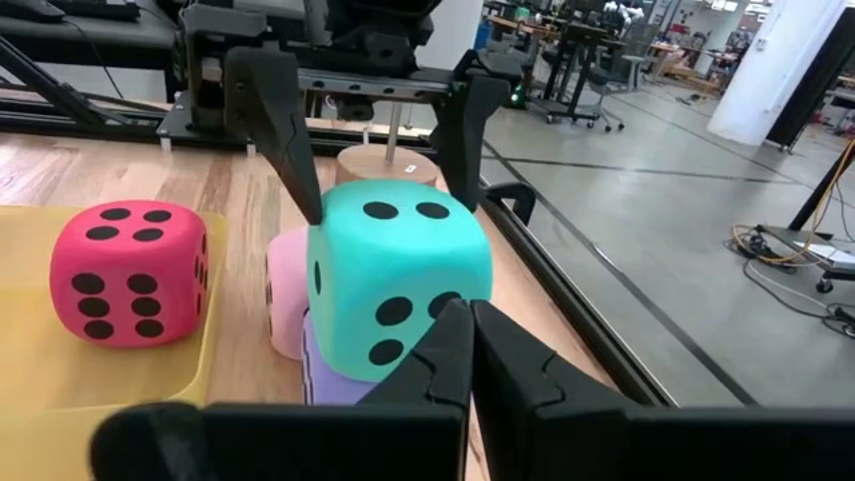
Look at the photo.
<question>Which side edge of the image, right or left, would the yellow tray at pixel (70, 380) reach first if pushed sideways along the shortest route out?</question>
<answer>left</answer>
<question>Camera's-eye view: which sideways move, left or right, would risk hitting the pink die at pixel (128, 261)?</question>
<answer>left</answer>
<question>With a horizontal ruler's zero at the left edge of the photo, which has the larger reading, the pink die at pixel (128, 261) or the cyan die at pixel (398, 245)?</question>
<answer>the cyan die</answer>
